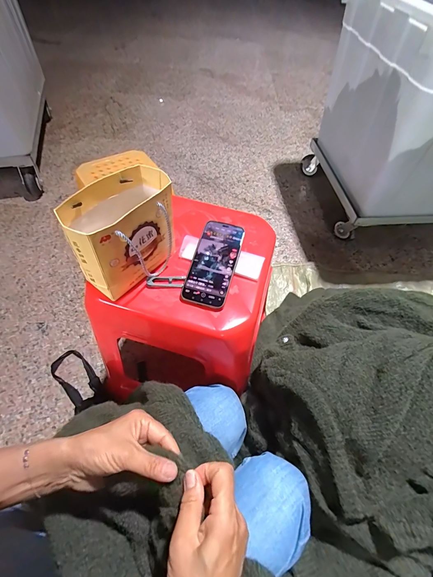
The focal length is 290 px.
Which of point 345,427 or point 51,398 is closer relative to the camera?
point 345,427

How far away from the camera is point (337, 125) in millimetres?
1148

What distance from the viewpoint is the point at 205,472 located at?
293mm

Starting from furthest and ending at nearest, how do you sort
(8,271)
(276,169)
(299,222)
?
(276,169), (299,222), (8,271)

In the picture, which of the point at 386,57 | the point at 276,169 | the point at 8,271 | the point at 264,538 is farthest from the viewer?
the point at 276,169

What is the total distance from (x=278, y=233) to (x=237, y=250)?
0.802m

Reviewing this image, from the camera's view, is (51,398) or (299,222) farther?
(299,222)

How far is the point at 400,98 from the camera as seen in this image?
79.6 cm

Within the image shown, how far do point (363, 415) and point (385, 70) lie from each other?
0.935m

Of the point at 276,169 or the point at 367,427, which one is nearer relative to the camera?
the point at 367,427

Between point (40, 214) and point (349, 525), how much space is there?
4.571 ft

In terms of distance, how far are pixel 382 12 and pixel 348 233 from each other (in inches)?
26.18

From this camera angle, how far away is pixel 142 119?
63.98 inches

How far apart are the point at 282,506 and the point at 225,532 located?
0.194 meters

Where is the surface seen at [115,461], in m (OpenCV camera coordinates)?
(-0.104, 0.178, 0.294)

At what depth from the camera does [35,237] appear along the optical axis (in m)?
1.133

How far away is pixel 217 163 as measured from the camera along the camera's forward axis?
1486mm

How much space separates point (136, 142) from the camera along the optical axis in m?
1.521

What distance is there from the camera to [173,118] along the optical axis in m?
1.684

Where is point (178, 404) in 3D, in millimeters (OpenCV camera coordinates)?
(-59, 180, 440)

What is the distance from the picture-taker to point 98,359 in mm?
892

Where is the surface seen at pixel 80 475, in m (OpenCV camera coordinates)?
(-0.140, 0.193, 0.293)

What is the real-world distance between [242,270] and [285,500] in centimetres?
34.8
